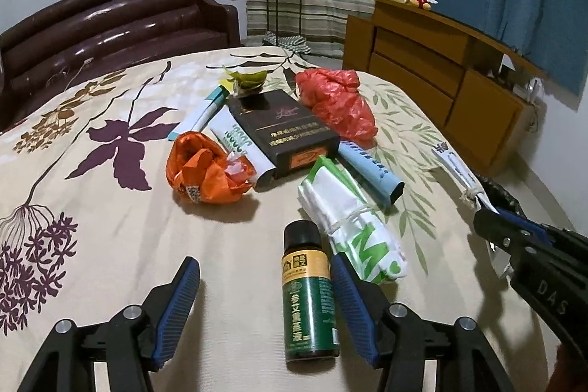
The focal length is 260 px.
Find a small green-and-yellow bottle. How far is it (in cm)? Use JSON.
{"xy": [307, 292], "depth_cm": 10.2}
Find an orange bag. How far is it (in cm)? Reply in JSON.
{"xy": [206, 172], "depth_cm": 14.6}
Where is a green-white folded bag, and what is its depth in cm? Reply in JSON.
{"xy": [352, 217], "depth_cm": 12.5}
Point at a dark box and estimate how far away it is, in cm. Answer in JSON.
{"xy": [281, 130], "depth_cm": 17.9}
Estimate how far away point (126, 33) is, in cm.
142.6
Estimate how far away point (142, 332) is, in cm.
6.6
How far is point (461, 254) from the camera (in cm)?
12.8
